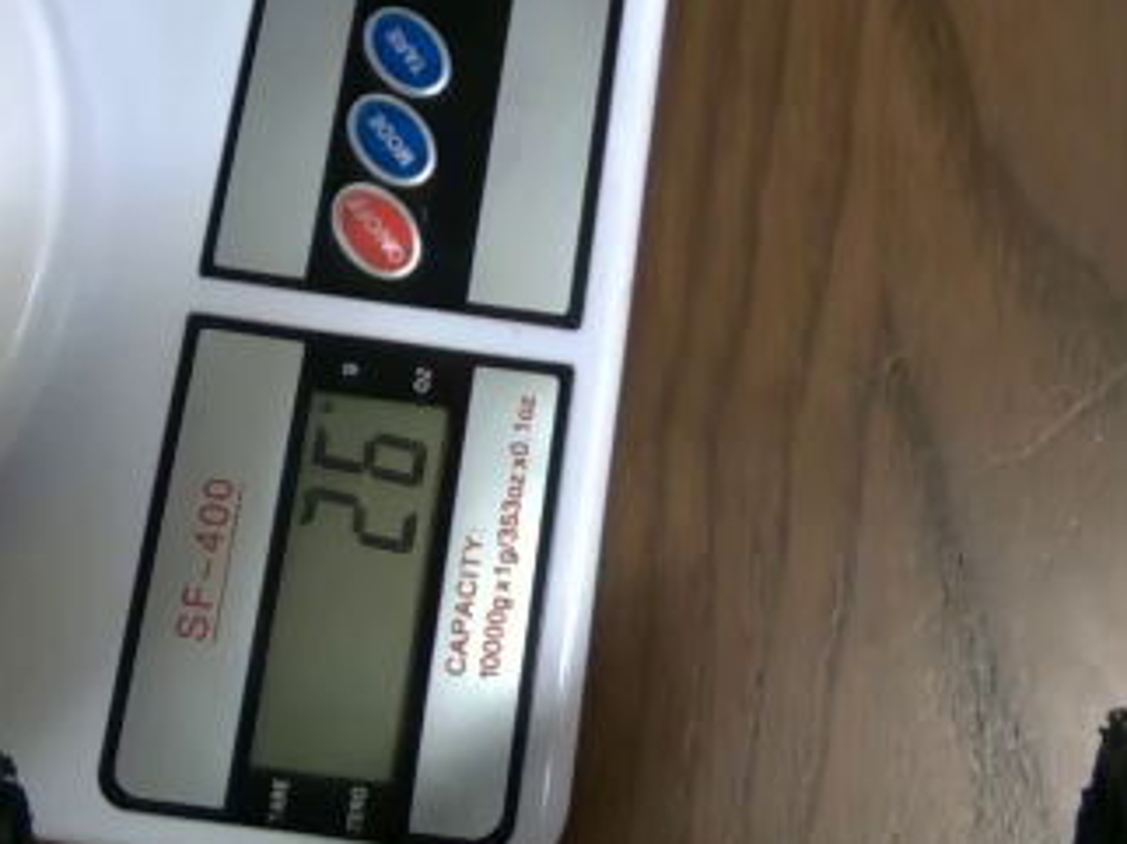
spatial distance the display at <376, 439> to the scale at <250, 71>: 0.060 m.
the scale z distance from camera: 0.171 m.
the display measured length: 0.052 m.
